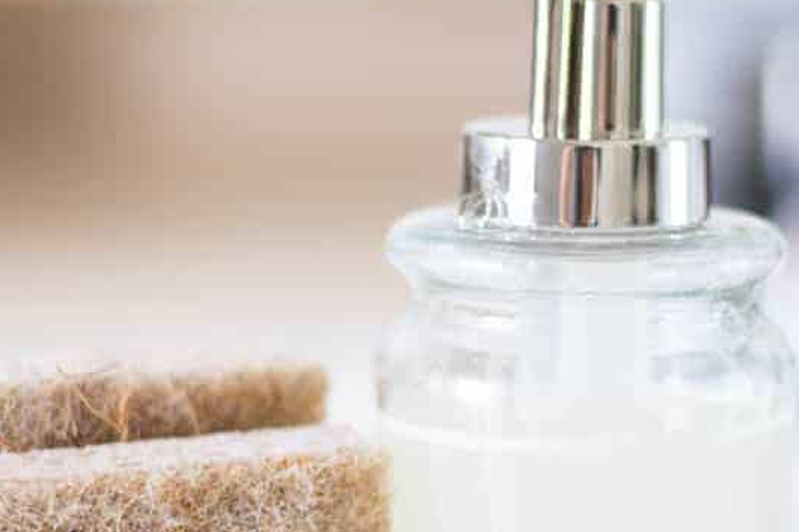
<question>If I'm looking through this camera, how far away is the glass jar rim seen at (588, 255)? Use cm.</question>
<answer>47.0 cm</answer>
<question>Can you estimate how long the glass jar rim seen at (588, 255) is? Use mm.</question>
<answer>64 mm</answer>
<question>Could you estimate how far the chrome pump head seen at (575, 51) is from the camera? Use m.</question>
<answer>0.475 m</answer>
